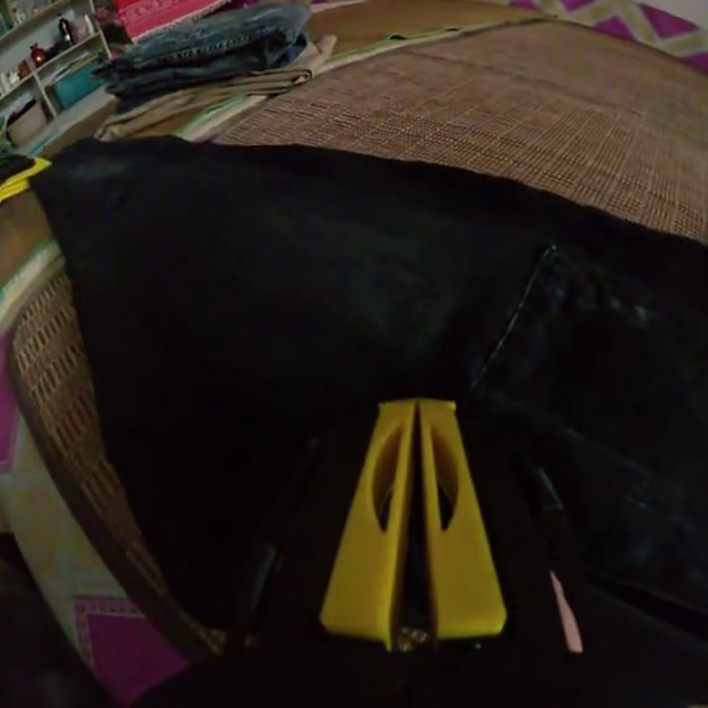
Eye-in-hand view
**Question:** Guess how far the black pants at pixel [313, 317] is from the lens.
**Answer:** 22.3 cm

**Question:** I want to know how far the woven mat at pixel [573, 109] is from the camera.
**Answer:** 41.5 cm

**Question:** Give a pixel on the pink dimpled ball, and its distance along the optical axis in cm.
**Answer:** No pink dimpled ball visible

